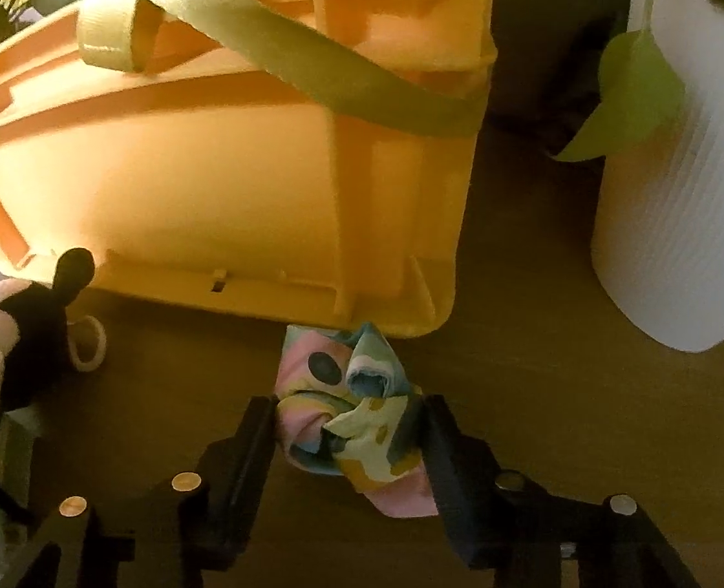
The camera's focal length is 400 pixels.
* **pixel (390, 72)/pixel (536, 215) closer to camera:** pixel (390, 72)
* **distance between pixel (59, 93) and pixel (536, 215):** 241mm
* **pixel (477, 86) distance to camera:** 86mm
* **camera distance pixel (475, 386) minus pixel (59, 93):** 62mm
* **pixel (477, 86) / pixel (475, 386) distance:** 111mm
* **dist pixel (390, 72) to pixel (558, 310):** 144mm
* **distance from camera to pixel (558, 310):** 175mm
* **sensor-to-pixel (22, 319) distance:** 118mm
